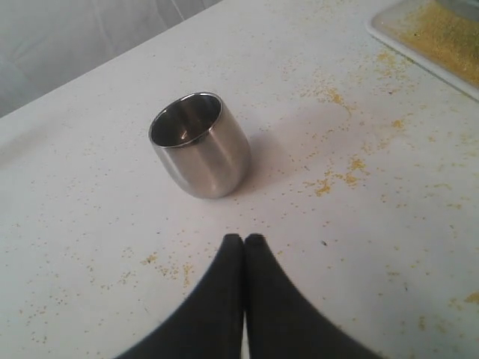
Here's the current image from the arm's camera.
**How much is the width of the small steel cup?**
The span of the small steel cup from edge to edge is 69 mm.

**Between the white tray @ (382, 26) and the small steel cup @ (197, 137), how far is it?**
A string stretched from the small steel cup @ (197, 137) to the white tray @ (382, 26) would measure 281 mm.

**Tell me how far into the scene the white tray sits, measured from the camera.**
The depth of the white tray is 425 mm.

